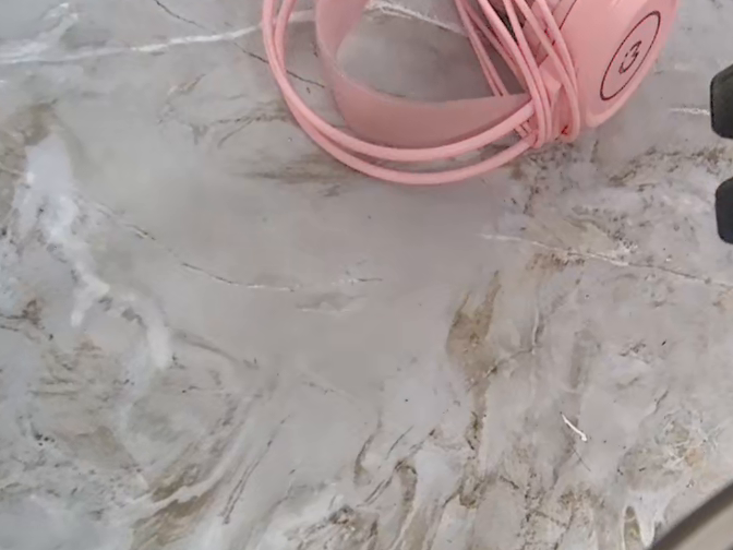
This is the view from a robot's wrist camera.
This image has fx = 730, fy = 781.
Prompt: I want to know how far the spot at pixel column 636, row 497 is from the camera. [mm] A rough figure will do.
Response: approx. 346 millimetres

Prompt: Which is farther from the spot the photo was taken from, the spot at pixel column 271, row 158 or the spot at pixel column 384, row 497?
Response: the spot at pixel column 271, row 158

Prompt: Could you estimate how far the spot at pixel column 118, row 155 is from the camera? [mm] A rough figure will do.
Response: approx. 450 millimetres

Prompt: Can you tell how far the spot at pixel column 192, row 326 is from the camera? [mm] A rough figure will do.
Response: approx. 399 millimetres

